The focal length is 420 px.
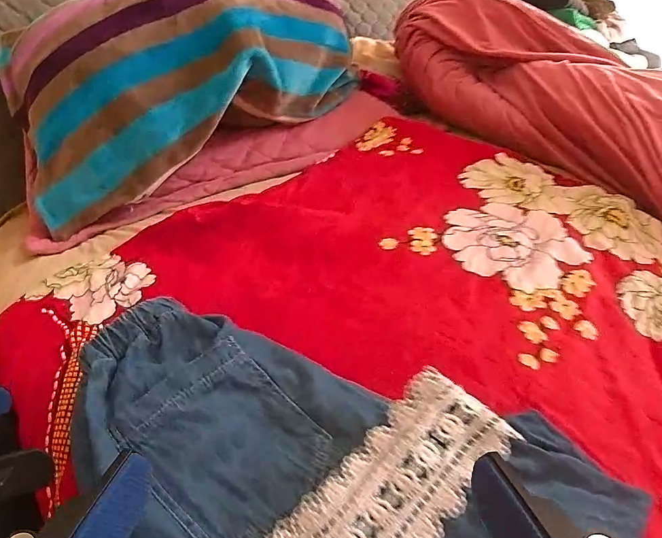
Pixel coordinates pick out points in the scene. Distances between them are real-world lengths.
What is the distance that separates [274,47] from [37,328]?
477mm

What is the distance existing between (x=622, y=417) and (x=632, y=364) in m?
0.06

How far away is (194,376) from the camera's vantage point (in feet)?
0.77

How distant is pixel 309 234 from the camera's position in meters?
0.43

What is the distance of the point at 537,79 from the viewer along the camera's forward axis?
580 mm

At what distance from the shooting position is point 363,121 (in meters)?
0.69

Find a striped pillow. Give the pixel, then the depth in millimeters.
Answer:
(179, 79), 489 millimeters

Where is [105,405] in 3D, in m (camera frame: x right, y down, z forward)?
(-0.135, 0.077, 0.214)

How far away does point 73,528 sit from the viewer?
2.48 inches

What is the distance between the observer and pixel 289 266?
395 millimetres

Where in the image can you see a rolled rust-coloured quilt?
[654,120]

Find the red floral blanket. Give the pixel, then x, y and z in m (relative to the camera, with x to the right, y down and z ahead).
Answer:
(349, 277), at (0.016, 0.007, 0.373)

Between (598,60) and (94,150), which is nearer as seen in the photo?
(94,150)

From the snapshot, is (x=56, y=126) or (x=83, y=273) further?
(x=56, y=126)

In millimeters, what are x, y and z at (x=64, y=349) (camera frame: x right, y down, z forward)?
(-227, 60, 298)

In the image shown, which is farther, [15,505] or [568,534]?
[15,505]

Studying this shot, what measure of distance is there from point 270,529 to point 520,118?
678 mm

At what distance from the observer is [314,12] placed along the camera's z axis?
0.62 m

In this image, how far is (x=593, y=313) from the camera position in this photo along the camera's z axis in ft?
1.05

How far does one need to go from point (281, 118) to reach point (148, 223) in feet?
0.83
